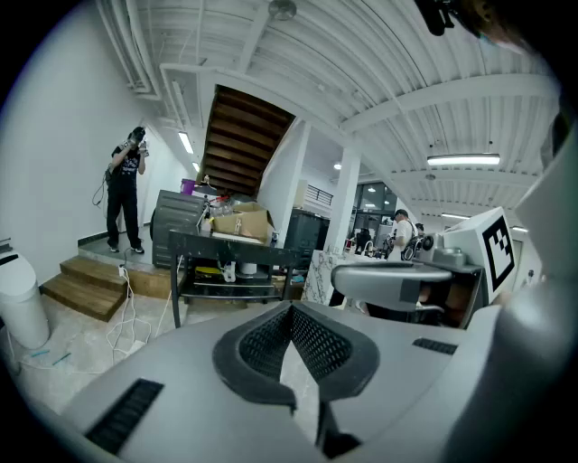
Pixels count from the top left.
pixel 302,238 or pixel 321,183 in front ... pixel 302,238
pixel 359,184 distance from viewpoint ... 4.26 meters
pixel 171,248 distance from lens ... 0.74 meters
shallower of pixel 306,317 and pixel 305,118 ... pixel 306,317
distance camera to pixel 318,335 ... 0.07 meters
